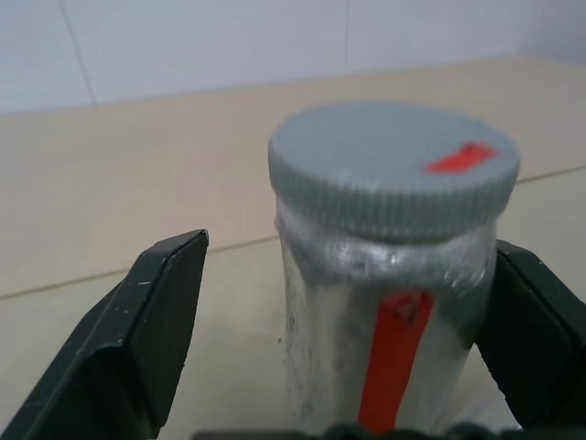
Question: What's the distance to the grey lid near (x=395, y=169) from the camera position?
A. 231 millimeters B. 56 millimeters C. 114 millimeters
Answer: B

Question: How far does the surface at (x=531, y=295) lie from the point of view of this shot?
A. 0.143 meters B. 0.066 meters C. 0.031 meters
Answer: B

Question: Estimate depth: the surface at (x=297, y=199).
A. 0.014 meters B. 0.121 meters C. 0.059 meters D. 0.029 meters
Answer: C

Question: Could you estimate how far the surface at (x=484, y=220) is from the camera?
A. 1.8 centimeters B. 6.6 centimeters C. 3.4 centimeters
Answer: B

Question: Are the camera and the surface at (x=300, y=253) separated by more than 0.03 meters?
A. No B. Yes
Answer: B

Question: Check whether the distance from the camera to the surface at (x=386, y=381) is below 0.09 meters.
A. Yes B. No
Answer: A

